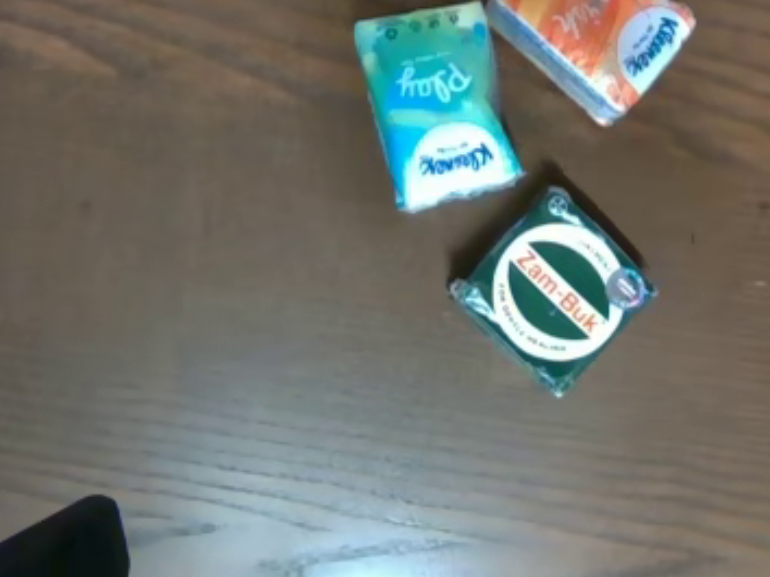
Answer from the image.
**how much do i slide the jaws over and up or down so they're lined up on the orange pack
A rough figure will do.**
right 5 centimetres and up 4 centimetres

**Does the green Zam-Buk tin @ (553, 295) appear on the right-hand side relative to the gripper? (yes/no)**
yes

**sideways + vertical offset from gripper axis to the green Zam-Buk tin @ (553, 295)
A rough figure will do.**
right 4 centimetres and down 6 centimetres

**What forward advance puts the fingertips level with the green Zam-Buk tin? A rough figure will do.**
19 centimetres

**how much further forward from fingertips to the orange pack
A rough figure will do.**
23 centimetres

